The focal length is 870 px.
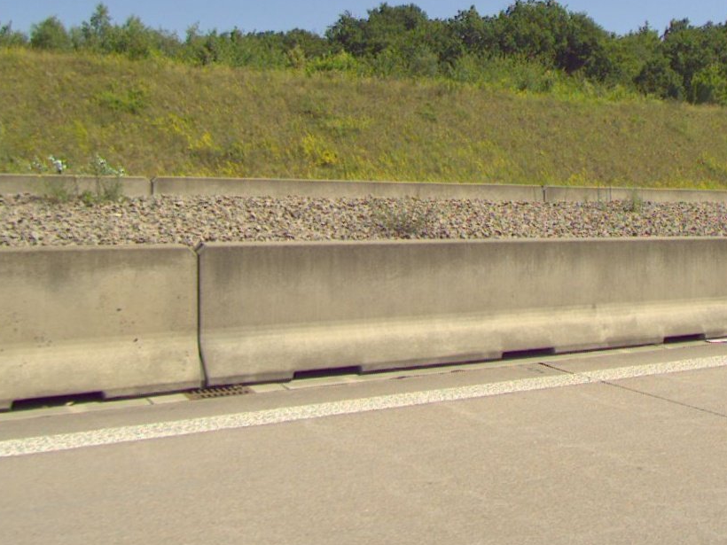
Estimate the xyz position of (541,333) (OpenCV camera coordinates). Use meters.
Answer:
(1.64, 0.54, 8.03)

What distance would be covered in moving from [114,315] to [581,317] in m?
4.33

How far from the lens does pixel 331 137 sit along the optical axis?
35850 mm

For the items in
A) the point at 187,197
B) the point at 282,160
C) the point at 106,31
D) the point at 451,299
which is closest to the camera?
the point at 451,299

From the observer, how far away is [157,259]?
649 cm

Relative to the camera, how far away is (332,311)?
717 centimetres

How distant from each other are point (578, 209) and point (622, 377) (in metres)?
5.22

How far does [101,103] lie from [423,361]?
28104 millimetres

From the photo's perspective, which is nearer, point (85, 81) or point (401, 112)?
point (85, 81)

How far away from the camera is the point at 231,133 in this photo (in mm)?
33725

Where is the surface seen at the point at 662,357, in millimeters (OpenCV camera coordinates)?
(2637, 713, 7665)

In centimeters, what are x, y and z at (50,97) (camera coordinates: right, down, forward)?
(-1143, -617, 3207)

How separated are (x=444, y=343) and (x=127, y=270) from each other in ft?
8.94

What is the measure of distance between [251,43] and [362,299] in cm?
6239

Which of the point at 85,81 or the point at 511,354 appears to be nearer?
the point at 511,354

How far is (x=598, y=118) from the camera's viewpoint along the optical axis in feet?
150

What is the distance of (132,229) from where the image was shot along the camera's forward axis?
7.99m

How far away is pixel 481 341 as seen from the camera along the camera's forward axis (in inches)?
304

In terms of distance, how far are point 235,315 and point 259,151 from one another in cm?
2706

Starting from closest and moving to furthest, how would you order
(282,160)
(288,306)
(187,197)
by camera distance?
(288,306) → (187,197) → (282,160)

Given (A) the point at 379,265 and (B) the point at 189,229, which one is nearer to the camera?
(A) the point at 379,265

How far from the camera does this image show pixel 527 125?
42511 mm

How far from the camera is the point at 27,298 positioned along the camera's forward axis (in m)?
6.09
